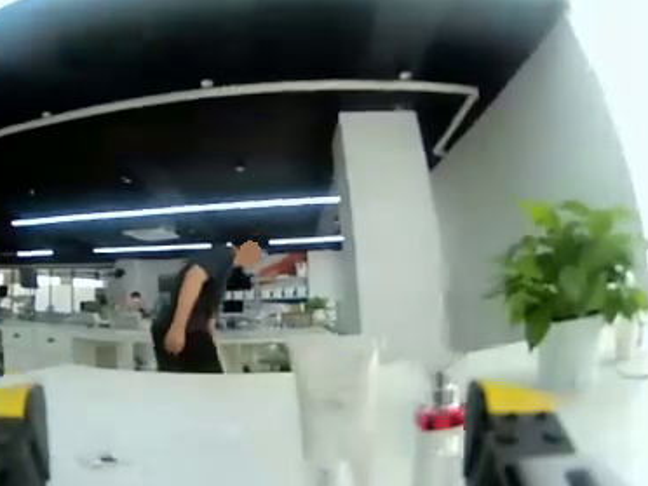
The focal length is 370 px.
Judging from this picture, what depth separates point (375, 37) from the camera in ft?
7.415

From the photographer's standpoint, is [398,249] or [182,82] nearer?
[182,82]

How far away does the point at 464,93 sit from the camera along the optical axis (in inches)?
111.17

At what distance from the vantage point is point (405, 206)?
3038mm

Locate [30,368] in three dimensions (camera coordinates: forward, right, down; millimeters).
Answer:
(2150, -2336, 1091)

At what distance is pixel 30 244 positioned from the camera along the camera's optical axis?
390.0 centimetres

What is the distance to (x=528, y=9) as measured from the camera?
6.131 ft

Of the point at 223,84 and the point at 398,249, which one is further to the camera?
the point at 398,249

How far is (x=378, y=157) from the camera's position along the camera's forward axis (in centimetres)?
310.0

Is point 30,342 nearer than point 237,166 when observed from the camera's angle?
Yes

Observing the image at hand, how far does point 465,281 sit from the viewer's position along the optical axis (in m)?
3.361

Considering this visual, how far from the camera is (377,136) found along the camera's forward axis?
313.8 cm

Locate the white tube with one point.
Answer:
[335,453]

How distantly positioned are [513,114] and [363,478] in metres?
2.970

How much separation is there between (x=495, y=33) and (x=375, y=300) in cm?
225.6

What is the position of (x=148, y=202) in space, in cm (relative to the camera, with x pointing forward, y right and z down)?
(436.8, -227.4, -52.4)

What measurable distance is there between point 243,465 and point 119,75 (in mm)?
2868

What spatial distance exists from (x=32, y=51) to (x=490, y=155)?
12.473 feet
